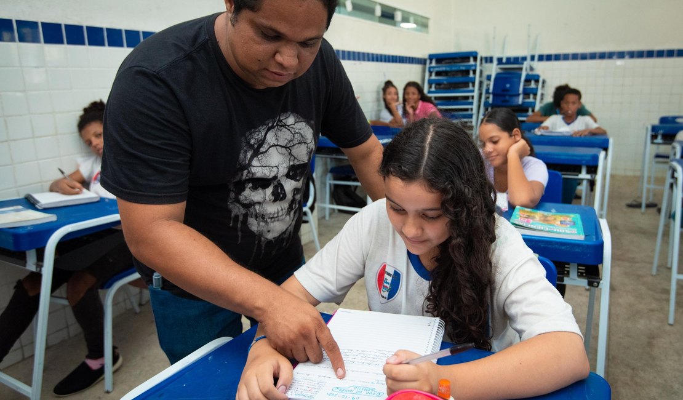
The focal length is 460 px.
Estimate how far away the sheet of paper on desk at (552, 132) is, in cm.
386.6
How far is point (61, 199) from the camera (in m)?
1.97
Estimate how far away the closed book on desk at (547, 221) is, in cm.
150.9
